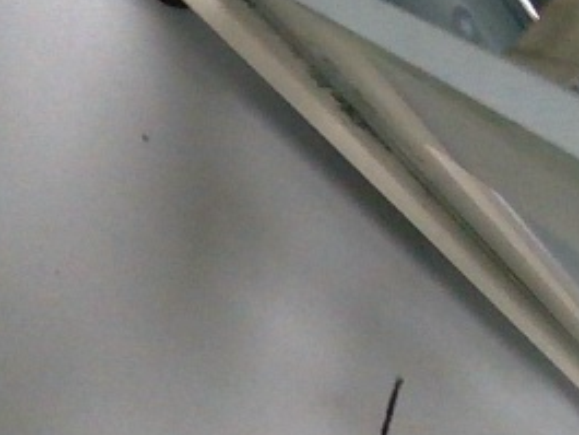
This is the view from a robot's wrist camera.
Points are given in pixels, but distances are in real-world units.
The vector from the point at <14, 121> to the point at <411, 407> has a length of 0.145 m.
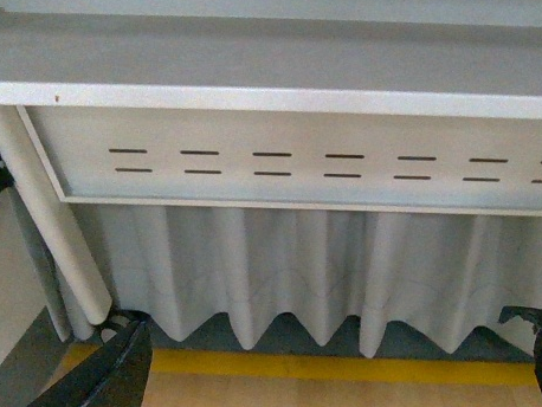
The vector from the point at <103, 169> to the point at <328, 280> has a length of 0.384 m.
